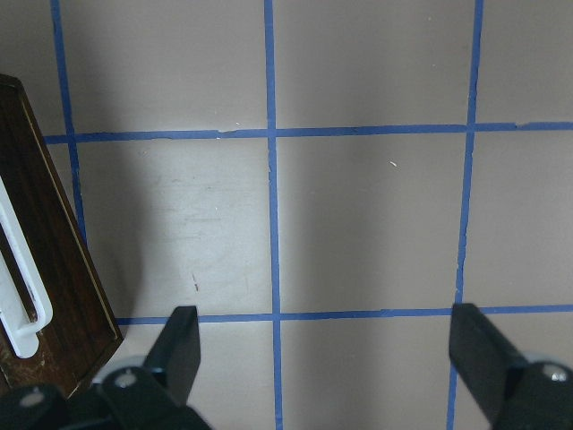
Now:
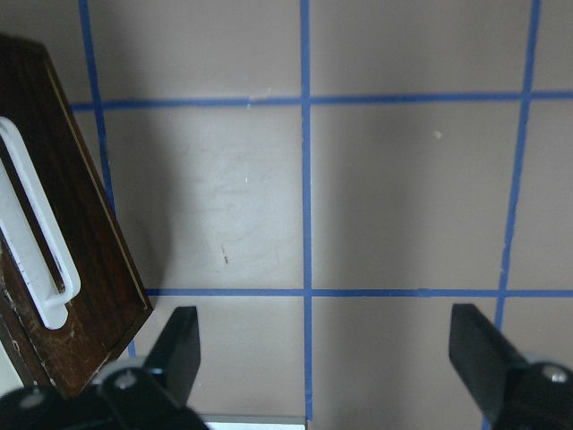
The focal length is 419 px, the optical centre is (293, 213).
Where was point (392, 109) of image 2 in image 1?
[352, 142]
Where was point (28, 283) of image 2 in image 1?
[0, 312]
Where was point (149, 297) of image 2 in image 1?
[120, 327]
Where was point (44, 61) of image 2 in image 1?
[18, 96]
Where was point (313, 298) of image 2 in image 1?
[282, 322]
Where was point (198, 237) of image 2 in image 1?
[169, 265]
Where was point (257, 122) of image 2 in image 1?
[226, 154]
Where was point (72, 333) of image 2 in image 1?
[42, 362]
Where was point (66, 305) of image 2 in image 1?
[37, 334]
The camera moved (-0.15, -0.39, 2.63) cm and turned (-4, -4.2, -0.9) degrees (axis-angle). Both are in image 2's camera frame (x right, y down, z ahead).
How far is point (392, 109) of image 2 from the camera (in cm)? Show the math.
Same point in image 1: (352, 142)
Lens distortion: small
Without the rotation = (352, 142) rotated by (4, 4.2, 0.9) degrees = (386, 112)
Shift in x = 386 - 392 = -6 px, too small to triangulate
Estimated depth ≈ 46.1 cm
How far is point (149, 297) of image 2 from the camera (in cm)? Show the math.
Same point in image 1: (120, 327)
Lens distortion: small
Without the rotation = (120, 327) rotated by (4, 4.2, 0.9) degrees = (156, 291)
Shift in x = 156 - 149 = 7 px, too small to triangulate
Estimated depth ≈ 53.7 cm
